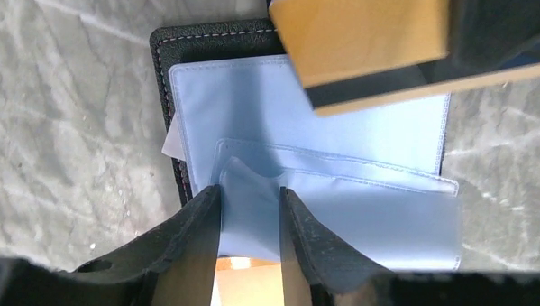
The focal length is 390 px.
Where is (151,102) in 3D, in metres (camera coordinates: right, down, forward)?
(-0.044, -0.019, 0.142)

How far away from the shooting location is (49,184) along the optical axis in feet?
0.50

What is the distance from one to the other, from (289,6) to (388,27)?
2.6cm

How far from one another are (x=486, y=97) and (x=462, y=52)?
0.06 m

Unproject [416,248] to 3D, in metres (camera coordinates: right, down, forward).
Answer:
(0.054, 0.035, 0.143)

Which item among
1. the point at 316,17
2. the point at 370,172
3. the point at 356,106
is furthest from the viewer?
the point at 370,172

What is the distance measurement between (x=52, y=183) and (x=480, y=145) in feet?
0.56

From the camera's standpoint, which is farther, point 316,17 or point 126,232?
point 126,232

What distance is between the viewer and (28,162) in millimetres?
149

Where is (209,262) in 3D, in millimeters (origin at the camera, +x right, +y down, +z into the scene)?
(-18, 33, 117)

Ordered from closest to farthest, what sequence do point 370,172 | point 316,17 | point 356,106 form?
point 316,17, point 356,106, point 370,172

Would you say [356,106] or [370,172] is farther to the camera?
[370,172]

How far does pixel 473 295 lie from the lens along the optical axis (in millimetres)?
32

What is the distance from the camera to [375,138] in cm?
14.3

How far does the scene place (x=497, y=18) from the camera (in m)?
0.09

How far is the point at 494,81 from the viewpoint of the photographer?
0.386 ft

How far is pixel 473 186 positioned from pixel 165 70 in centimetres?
13.0

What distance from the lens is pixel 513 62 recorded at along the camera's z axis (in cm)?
11.1

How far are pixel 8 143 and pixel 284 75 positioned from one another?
0.11 m

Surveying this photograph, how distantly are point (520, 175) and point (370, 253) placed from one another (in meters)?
0.07

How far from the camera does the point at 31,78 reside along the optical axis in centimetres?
13.7

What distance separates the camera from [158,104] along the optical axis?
0.14 meters

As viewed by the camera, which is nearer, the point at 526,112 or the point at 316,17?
the point at 316,17
